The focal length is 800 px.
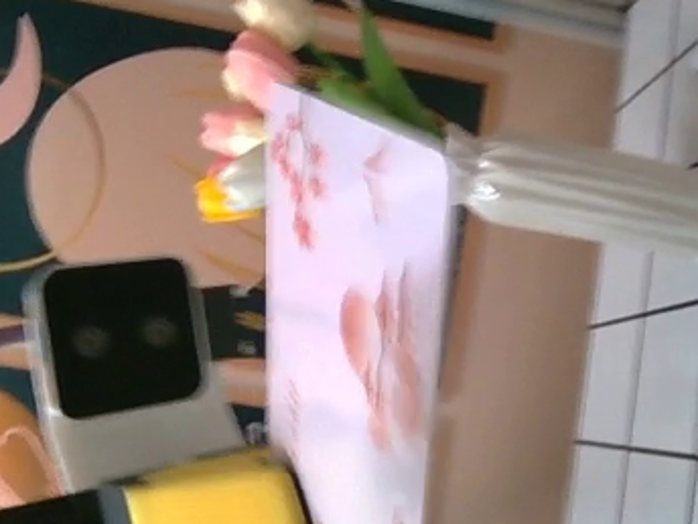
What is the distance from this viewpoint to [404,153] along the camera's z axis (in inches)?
3.72

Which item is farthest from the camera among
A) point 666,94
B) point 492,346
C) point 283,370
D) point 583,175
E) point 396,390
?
point 492,346

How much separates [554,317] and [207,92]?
393 mm

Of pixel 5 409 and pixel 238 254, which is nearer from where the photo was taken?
pixel 5 409

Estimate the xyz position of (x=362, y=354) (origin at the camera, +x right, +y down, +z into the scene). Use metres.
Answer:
(0.002, 0.013, 0.112)

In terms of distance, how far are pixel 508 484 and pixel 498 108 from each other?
0.37m

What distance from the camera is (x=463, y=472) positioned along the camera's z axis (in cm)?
72.7

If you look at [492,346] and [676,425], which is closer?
[676,425]

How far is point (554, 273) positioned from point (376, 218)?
686 mm

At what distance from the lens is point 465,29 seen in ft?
2.67

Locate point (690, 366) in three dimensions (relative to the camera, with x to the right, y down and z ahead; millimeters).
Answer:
(221, 67, 503)

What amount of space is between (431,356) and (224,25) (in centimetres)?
74.7

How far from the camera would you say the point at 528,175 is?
1.616ft

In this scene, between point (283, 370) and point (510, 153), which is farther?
point (510, 153)

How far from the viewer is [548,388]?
0.74 meters

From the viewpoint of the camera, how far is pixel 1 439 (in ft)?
2.22

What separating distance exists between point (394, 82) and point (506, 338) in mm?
339

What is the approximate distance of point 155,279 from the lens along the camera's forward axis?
0.23m

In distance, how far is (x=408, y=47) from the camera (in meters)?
0.81

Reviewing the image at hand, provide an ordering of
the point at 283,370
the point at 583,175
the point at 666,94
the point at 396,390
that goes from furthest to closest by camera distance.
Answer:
the point at 666,94 → the point at 583,175 → the point at 283,370 → the point at 396,390

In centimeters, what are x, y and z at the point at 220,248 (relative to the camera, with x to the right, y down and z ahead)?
(-11.8, -1.1, 75.1)

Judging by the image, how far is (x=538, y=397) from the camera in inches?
29.05

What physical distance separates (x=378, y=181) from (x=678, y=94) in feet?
1.87
